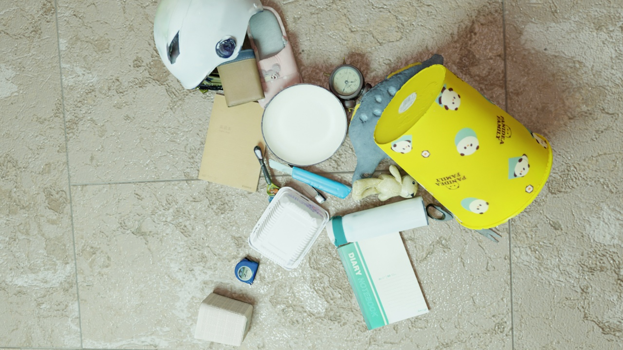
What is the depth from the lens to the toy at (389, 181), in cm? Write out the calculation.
Edge pixels: (351, 191), (418, 183)
Real size parallel to the image plane ≈ 14.7 cm
Apparent size = √((418 − 351)² + (191 − 183)²) = 67 px
Focal length ≈ 450 px
Distance = focal length × real size ÷ apparent size = 450 × 14.7 ÷ 67 = 98.7 cm
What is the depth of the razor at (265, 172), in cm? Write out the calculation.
Edge pixels: (256, 145), (272, 199)
Real size parallel to the image plane ≈ 13.1 cm
Apparent size = √((272 − 256)² + (199 − 145)²) = 56 px
Distance = focal length × real size ÷ apparent size = 450 × 13.1 ÷ 56 = 105.3 cm
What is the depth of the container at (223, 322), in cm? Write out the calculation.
Edge pixels: (198, 314), (249, 326)
Real size parallel to the image plane ≈ 12.5 cm
Apparent size = √((249 − 198)² + (326 − 314)²) = 52 px
Distance = focal length × real size ÷ apparent size = 450 × 12.5 ÷ 52 = 108.2 cm
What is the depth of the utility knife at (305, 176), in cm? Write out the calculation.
Edge pixels: (268, 161), (349, 194)
Real size parallel to the image plane ≈ 20.0 cm
Apparent size = √((349 − 268)² + (194 − 161)²) = 87 px
Distance = focal length × real size ÷ apparent size = 450 × 20.0 ÷ 87 = 103.4 cm
